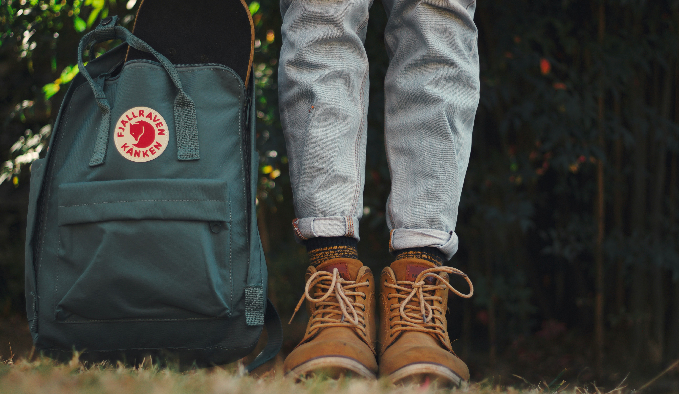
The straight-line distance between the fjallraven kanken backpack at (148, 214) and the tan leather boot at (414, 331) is 36.2 centimetres.
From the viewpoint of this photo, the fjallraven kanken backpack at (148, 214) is 73.9 centimetres away.
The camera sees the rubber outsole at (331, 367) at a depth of 68.3 centimetres.
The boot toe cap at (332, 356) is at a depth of 68.9 centimetres.
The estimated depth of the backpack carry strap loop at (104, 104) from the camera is 78.5 centimetres.
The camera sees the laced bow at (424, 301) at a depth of 78.0 centimetres.
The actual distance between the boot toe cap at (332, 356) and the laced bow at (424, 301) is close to 15.7 centimetres.
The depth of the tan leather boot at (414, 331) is 75.3 centimetres.
